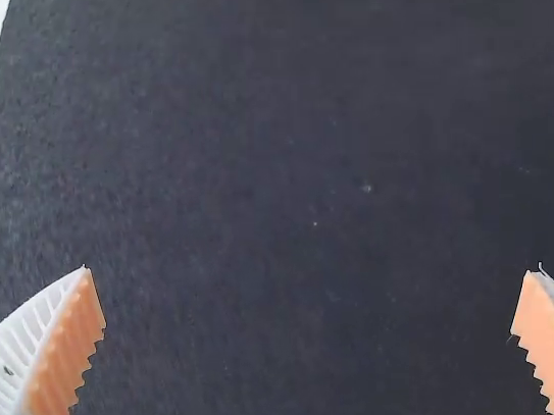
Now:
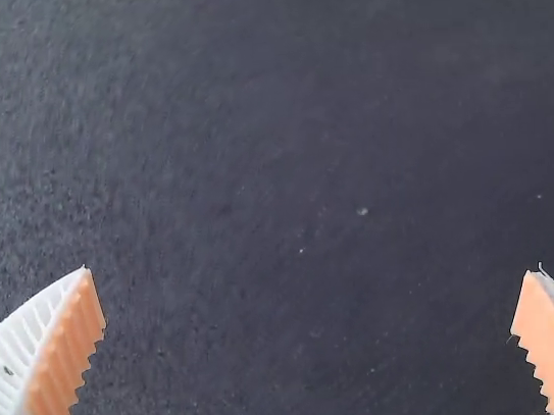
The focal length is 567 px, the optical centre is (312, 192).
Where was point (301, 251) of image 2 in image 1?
[315, 224]
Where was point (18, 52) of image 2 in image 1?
[43, 61]
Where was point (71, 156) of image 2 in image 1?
[101, 151]
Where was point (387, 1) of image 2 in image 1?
[380, 4]
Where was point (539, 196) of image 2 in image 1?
[522, 168]
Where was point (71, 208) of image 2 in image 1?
[104, 198]
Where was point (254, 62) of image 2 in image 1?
[264, 62]
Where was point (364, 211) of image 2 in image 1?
[369, 189]
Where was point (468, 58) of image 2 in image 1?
[455, 51]
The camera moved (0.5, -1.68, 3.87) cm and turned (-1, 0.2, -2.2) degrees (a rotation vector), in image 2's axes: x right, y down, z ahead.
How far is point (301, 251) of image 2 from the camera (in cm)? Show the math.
Match in image 1: (315, 224)
Lens distortion: small
Without the rotation = (315, 224) rotated by (1, -0.2, 2.2) degrees = (312, 214)
Parallax in y = 214 - 251 = -37 px
Pixels from centre = 214 - 192 = 22 px
Depth = (focal length * move down - pixels from centre * move ahead) / parallax = (567 * (-1.68) - 22 * 3.87) / (-37) = (-952.56 - 85.14) / (-37) = -1037.7 / (-37) = 28.0 cm
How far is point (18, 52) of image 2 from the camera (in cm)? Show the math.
Match in image 1: (43, 61)
Lens distortion: too large to triangulate
Estimated depth: about 35.4 cm
